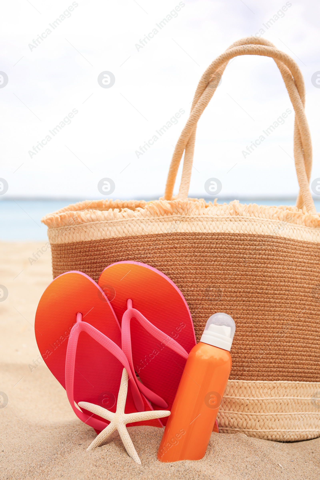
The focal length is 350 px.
<question>Which of these is closer to the viewer: the orange spray bottle at (199,393) or the woven bag handle at (206,97)? Tell me briefly.</question>
<answer>It's the orange spray bottle.</answer>
<question>Before I do anything, I need to know how wide the starfish is. Tell me briefly.</question>
<answer>Close to 89 mm.</answer>
<question>Sanity check: how long is the orange spray bottle at (199,393) really? Tell me briefly.</question>
<answer>I'd put the orange spray bottle at (199,393) at 163 mm.</answer>
<question>How wide do my fingers need to spread to hold the pink flip flop strap at (72,367)? Tell me briefly.</question>
<answer>About 72 mm.</answer>
<question>Estimate the distance that separates the orange spray bottle at (199,393) and the starfish at (121,419). Tell me briefly.</question>
<answer>Around 87 mm, point to point.</answer>
<question>How much jaw opening does the orange flip flop at (151,328) require? Tell me briefly.</question>
<answer>It measures about 86 mm.</answer>
<question>Determine whether the orange spray bottle at (199,393) is narrower than 21 mm. True or false?</question>
<answer>false</answer>
<question>What's the grasp width for the white bottle cap? Tell me briefly.</question>
<answer>The white bottle cap: about 37 mm.</answer>
